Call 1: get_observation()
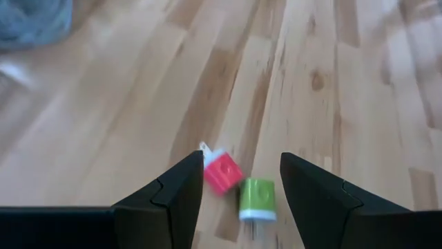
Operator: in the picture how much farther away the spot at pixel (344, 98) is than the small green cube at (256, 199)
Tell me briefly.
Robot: It's 11.2 cm farther away.
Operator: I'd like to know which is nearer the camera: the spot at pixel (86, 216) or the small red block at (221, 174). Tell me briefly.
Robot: The nearer one is the spot at pixel (86, 216).
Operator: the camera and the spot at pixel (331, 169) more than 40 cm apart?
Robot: No.
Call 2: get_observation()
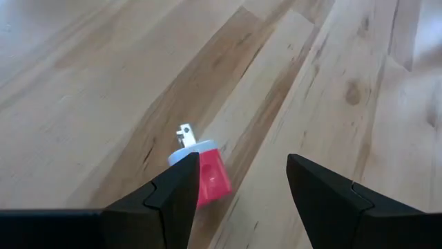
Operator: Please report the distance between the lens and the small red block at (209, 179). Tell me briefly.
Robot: Its depth is about 13.6 cm.
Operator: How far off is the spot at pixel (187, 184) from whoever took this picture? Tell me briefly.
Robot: About 8.2 cm.
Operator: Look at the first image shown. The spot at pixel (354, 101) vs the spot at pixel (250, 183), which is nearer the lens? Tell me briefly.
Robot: I'd say the spot at pixel (250, 183).
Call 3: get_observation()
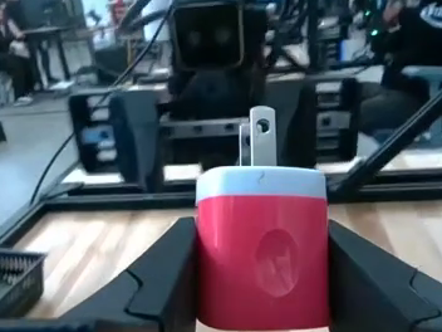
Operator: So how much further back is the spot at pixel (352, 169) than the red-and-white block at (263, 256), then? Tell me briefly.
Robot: About 55.7 cm.
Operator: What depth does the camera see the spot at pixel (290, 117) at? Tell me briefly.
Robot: The camera is 24.8 cm from the spot at pixel (290, 117).
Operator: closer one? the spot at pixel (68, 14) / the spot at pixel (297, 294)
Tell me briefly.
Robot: The spot at pixel (297, 294) sits closer.
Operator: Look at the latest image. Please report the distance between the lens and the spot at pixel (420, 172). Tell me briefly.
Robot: Its depth is about 66.3 cm.
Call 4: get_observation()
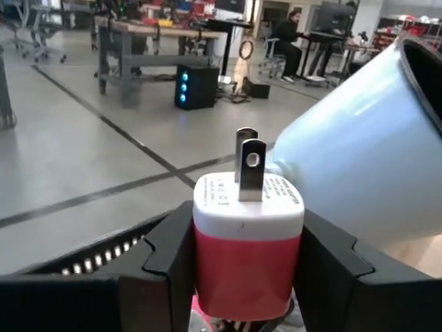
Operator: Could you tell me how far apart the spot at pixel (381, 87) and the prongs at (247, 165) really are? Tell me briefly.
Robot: It's about 10.8 cm.
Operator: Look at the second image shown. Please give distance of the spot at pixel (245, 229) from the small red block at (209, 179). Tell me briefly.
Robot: Close to 5.3 cm.
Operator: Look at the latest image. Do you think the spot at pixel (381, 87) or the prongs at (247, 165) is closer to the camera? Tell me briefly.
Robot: The prongs at (247, 165) sits closer.
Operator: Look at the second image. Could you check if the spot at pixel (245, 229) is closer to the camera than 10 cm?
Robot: No.
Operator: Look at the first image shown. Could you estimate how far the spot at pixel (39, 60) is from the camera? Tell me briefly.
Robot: 27.0 cm from the camera.
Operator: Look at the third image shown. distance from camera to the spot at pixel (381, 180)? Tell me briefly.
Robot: About 66.3 cm.
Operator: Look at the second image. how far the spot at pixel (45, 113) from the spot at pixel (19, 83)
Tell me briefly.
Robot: Roughly 2.7 cm.
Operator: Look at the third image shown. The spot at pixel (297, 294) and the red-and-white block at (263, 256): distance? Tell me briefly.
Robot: approx 1.1 cm
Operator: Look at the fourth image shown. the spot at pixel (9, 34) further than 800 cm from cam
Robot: No.
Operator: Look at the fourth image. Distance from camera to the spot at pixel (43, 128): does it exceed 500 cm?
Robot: No.
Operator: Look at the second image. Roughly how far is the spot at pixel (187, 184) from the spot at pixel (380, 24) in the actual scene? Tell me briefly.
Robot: Around 38.0 cm, point to point.
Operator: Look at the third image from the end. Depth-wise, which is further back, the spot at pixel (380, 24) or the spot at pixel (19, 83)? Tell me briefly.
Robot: The spot at pixel (380, 24), by depth.
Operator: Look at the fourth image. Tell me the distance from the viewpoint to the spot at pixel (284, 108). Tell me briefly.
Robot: 418.0 cm.
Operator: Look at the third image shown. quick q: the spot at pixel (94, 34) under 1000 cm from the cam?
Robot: Yes.
